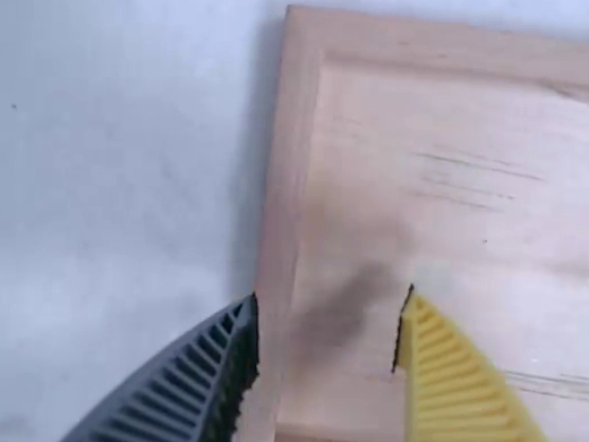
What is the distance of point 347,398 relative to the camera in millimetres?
142

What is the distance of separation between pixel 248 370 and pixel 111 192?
0.189ft

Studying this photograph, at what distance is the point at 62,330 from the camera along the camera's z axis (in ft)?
0.453

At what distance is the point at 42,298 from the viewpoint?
0.448 feet

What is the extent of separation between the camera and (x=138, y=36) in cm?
12.5

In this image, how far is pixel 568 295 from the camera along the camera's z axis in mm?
138

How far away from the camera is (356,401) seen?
0.142 metres

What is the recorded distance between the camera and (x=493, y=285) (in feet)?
0.449

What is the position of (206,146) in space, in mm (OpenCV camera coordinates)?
(-22, -19, 130)

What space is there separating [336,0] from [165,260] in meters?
0.078

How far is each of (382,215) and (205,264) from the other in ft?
0.158

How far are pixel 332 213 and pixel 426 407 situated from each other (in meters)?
0.057

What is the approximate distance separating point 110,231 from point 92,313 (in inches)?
0.91

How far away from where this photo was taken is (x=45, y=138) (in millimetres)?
129

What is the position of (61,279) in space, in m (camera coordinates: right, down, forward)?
(-0.062, 0.016, 0.136)

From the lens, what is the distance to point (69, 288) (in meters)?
0.136

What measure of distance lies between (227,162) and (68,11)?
5.2 cm

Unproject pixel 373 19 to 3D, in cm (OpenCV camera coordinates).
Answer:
(1.9, -4.9, 12.5)
